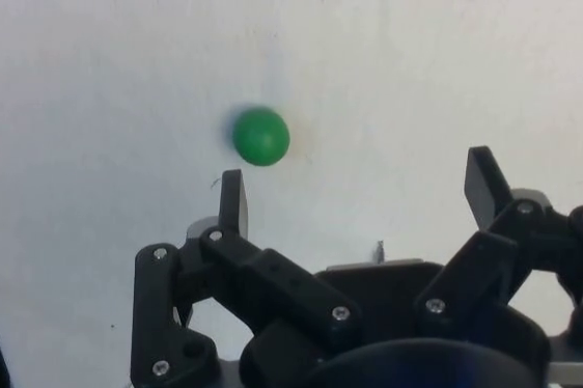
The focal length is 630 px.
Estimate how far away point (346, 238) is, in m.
0.571
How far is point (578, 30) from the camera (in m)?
0.447
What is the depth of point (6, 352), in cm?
67.8
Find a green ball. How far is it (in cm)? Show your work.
Location: (260, 136)
Edge pixels: (260, 108), (260, 165)
Apparent size = 165 - 108 = 57 px
Actual size ≈ 4.1 cm
Depth = focal length · actual size / apparent size = 630 · 4.1 / 57 = 45.3 cm
